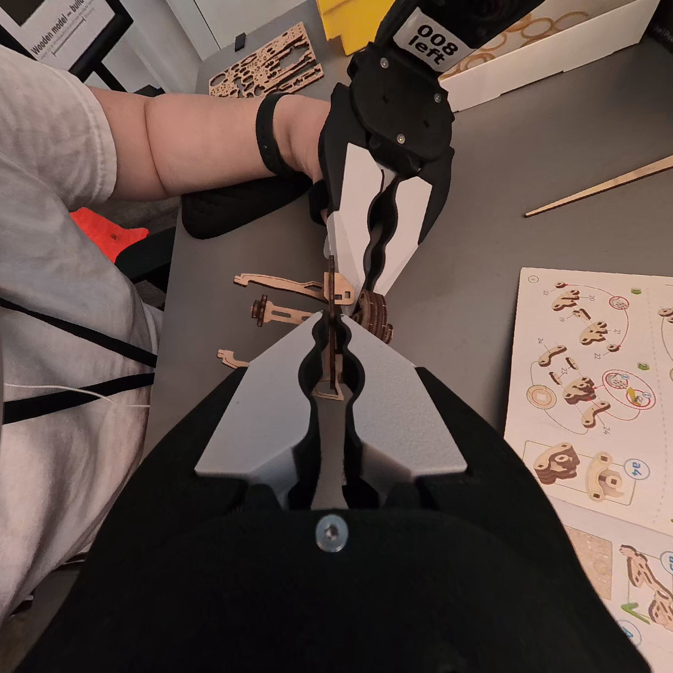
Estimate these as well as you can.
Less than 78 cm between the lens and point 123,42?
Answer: no
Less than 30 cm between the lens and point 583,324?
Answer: yes
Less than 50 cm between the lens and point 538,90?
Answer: yes
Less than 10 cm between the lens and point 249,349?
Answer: no
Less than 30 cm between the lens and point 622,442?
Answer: yes
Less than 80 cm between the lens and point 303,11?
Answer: yes
